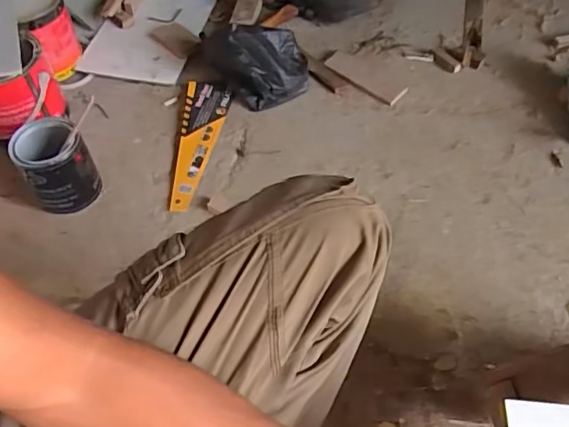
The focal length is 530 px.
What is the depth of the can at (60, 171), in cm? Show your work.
Edges: (28, 120), (81, 210)
Real span: about 17.3 cm
Span in the image = sqrt((81 - 28)^2 + (210 - 120)^2) = 104 px
Distance = focal length * real span / span in the image = 530 * 17.3 / 104 = 88.2 cm
